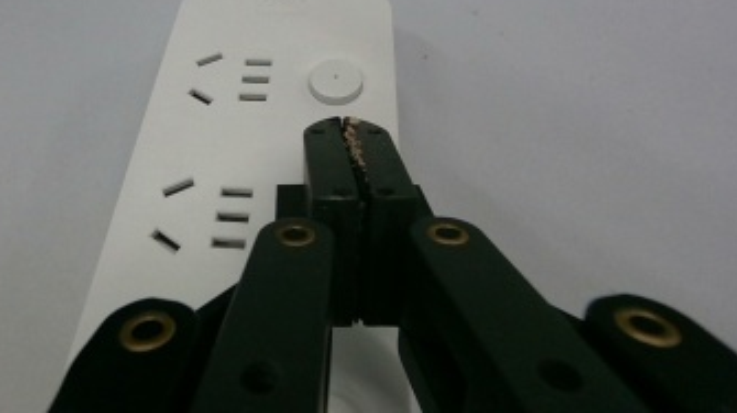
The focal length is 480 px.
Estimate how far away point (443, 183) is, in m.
0.14
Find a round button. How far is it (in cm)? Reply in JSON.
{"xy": [335, 80], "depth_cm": 12.6}
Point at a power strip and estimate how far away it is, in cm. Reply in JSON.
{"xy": [280, 58], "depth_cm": 13.4}
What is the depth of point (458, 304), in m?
0.06
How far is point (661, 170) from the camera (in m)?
0.14
